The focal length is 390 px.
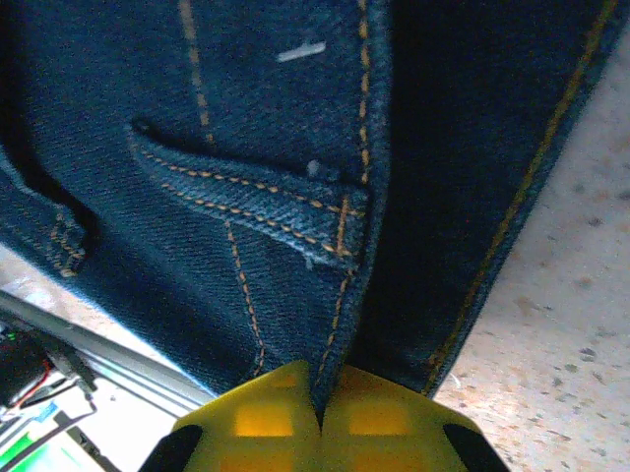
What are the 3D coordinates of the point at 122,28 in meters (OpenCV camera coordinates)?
(-0.050, -0.055, 0.099)

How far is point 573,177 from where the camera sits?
66 mm

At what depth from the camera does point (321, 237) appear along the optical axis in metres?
0.09

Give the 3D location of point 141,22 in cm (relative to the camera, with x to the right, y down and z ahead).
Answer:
(-4.3, -5.4, 9.4)

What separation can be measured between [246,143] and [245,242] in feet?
0.09

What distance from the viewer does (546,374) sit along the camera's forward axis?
0.09 metres

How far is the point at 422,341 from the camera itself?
0.10m

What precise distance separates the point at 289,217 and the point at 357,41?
0.04 metres

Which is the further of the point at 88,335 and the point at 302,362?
the point at 88,335

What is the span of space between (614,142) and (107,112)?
0.13 meters

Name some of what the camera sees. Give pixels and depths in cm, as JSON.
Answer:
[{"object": "denim skirt", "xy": [266, 147], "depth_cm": 8.9}]

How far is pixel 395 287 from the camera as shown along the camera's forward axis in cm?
9.3

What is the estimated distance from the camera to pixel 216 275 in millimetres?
121

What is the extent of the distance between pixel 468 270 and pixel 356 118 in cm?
4.0

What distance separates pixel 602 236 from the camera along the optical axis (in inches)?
2.72

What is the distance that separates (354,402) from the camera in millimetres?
71

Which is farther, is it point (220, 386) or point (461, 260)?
point (220, 386)

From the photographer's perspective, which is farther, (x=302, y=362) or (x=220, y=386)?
(x=220, y=386)
